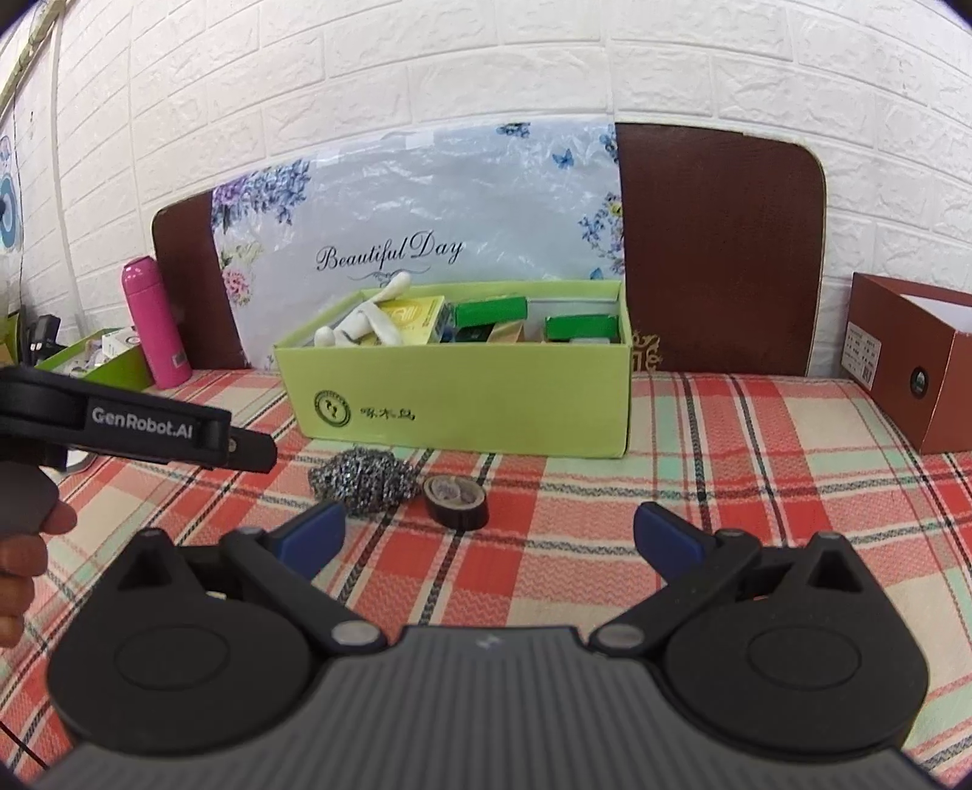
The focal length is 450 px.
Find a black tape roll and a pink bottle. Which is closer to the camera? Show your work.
Black tape roll: at (454, 500), depth ≈ 27.0 cm
Pink bottle: at (143, 286), depth ≈ 47.7 cm
Depths: 27.0 < 47.7
Closer to the camera: black tape roll
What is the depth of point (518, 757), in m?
0.036
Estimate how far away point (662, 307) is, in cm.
40.9
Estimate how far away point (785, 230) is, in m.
0.340
